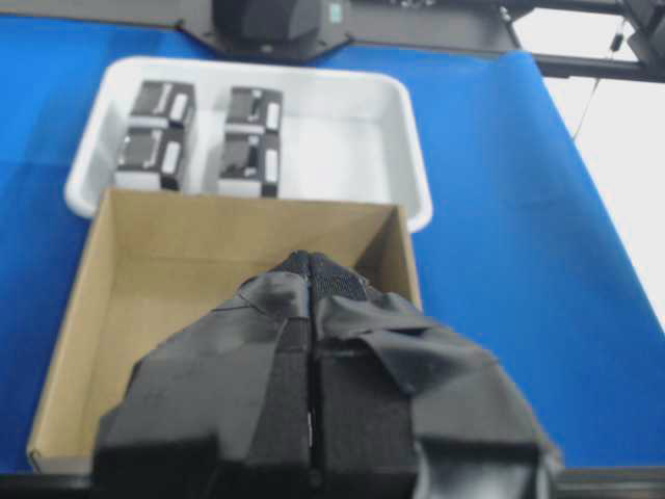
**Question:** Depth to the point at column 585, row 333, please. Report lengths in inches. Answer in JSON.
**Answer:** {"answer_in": 20.0}

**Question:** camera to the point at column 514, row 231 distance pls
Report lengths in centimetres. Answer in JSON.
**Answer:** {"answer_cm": 57.7}

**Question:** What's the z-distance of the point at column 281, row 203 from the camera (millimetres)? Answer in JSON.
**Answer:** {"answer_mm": 483}

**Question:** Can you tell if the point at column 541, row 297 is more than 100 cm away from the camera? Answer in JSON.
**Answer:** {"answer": false}

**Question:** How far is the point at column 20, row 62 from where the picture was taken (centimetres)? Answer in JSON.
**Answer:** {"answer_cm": 67.4}

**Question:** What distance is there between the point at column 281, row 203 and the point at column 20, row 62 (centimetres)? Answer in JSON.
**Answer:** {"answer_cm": 37.2}

